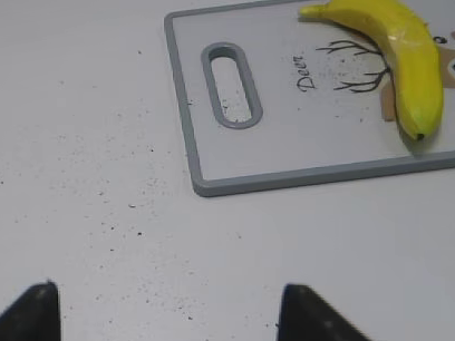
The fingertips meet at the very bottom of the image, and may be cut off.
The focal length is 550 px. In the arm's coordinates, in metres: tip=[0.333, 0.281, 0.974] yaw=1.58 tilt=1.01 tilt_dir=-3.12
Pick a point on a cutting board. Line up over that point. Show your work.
Cutting board: at (244, 167)
Spot straight below the gripper: below the image
Error right in the image ~ 0.058 m
Error up in the image ~ 0.215 m
Image right, in the arm's axes = (cos(yaw), sin(yaw)) = (cos(1.58), sin(1.58)) = (-0.009, 1.000)
Image up, in the arm's axes = (-sin(yaw), cos(yaw)) = (-1.000, -0.009)
Move = error right * image right + error up * image up = 0.058 * (-0.009, 1.000) + 0.215 * (-1.000, -0.009) = (-0.216, 0.056) m
Target = tip + move = (0.333, 0.281) + (-0.216, 0.056) = (0.117, 0.337) m
Distance to move = sqrt((-0.216)**2 + 0.056**2) = 0.223 m
Lined up to begin with (within 0.02 m)? 0.223 >= 0.02, so no
